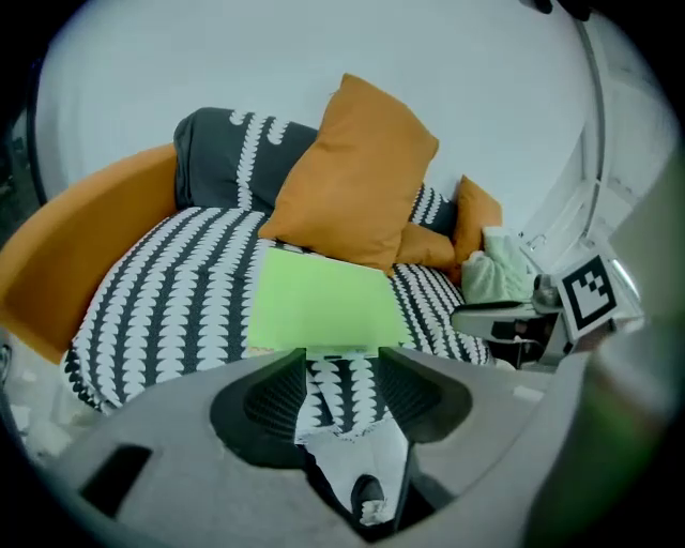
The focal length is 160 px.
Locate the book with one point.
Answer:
(320, 300)

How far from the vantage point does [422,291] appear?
49.3 cm

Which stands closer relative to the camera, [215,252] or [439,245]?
[215,252]

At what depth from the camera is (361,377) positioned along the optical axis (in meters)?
0.24

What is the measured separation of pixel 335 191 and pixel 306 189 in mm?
64

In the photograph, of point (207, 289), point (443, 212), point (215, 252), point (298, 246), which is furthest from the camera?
point (443, 212)

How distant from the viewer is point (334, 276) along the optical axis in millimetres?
280

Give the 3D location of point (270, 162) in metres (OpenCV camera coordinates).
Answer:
(-0.211, -0.321, 0.395)

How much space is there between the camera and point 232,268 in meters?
0.28

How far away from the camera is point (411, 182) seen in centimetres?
38.6

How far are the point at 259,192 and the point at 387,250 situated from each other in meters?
0.42

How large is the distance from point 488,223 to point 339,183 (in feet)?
2.45

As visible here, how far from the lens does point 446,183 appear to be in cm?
61.7

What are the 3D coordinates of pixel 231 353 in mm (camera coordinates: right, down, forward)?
(-157, 116, 188)

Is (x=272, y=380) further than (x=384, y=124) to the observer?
No

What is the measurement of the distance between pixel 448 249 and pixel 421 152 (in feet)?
1.37

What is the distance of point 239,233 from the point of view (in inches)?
14.07

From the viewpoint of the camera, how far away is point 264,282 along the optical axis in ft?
0.72
